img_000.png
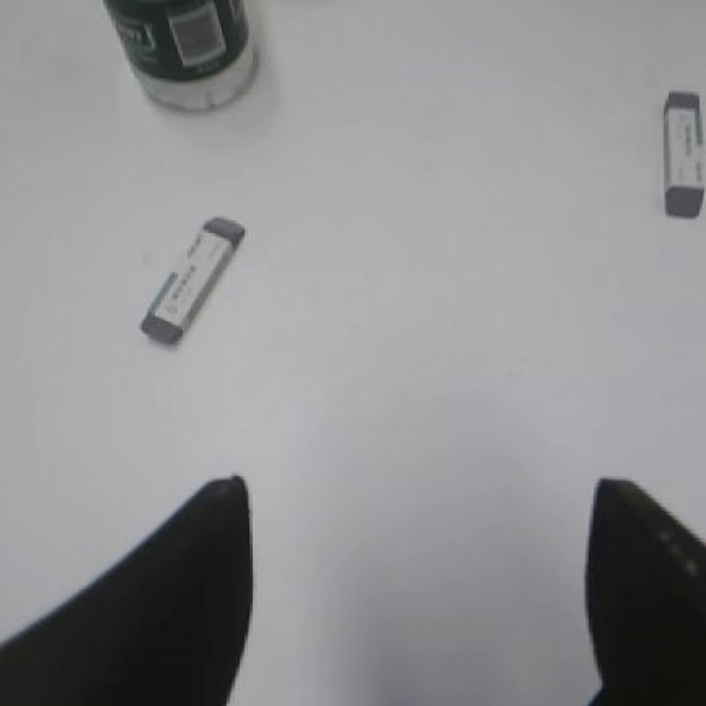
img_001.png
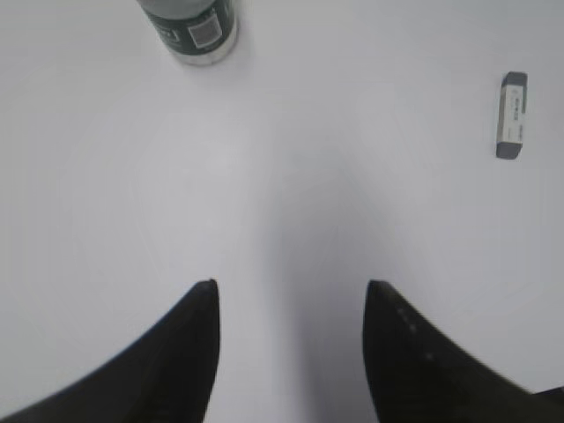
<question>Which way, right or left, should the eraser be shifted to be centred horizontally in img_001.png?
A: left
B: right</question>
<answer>A</answer>
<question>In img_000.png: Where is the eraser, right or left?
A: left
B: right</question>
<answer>A</answer>
